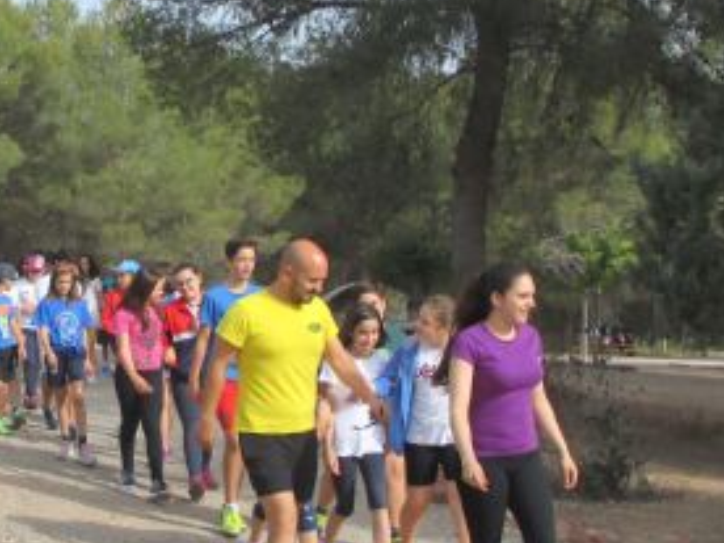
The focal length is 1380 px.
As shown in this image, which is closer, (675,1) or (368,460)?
(368,460)

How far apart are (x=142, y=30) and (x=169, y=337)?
7639mm

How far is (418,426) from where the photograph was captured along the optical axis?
7.43 m

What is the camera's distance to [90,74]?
34.6 metres

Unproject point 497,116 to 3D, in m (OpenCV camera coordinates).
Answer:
(1.54, -1.79, 16.39)

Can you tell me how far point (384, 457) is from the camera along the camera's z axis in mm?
7647

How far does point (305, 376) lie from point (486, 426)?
33.6 inches

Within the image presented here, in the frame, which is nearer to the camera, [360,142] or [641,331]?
[360,142]

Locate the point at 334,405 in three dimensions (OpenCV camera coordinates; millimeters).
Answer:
(-154, 733, 7605)

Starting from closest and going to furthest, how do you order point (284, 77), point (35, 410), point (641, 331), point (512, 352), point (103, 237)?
1. point (512, 352)
2. point (35, 410)
3. point (284, 77)
4. point (103, 237)
5. point (641, 331)

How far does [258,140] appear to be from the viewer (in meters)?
17.5

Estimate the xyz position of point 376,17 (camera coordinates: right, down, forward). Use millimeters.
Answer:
(145, -2805, 15448)

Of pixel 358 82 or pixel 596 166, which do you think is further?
pixel 596 166

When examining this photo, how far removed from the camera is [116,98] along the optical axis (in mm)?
34786

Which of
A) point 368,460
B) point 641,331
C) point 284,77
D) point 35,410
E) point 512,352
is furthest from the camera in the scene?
point 641,331

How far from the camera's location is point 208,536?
8.43 metres

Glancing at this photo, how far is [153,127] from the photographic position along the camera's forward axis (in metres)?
35.1

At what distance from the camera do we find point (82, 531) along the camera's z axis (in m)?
8.36

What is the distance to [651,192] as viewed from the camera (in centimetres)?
1730

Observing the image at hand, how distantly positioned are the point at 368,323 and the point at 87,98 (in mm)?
27516

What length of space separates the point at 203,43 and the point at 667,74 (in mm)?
5335

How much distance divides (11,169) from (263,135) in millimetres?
16843

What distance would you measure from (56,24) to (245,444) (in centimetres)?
3173
